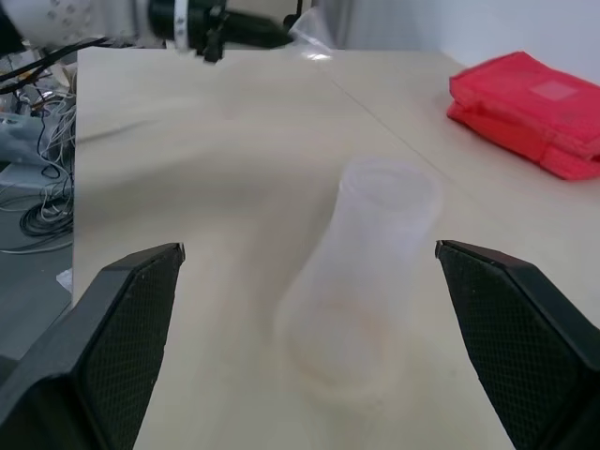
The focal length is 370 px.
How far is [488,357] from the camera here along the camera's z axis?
0.252 ft

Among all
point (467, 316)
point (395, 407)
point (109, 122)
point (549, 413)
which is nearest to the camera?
point (549, 413)

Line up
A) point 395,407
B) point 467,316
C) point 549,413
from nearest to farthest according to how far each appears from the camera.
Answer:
1. point 549,413
2. point 467,316
3. point 395,407

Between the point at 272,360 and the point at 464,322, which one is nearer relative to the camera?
the point at 464,322

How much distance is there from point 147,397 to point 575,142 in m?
0.56

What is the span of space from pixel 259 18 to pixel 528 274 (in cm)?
34.9

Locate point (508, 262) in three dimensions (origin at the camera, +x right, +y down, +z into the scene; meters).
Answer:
(0.045, 0.008, 0.076)

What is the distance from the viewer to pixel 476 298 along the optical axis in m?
0.08

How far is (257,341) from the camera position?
0.25 m

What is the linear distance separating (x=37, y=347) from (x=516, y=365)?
82 mm

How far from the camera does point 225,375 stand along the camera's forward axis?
0.744 ft

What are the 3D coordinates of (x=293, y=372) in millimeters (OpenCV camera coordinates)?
(0, 95, 234)

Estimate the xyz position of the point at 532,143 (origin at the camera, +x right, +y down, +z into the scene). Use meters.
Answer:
(0.323, -0.106, 0.493)

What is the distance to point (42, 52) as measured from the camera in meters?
0.34

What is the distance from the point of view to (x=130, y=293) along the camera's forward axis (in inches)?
2.74

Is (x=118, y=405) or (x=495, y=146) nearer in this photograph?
(x=118, y=405)

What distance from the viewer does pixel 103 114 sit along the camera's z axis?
457 millimetres

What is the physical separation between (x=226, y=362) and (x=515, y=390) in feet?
0.64

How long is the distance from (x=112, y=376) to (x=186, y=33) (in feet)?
1.10

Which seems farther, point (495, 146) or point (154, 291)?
point (495, 146)

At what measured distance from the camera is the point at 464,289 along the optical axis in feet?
0.29

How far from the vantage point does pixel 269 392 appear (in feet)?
0.73

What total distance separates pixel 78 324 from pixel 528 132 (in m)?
0.57
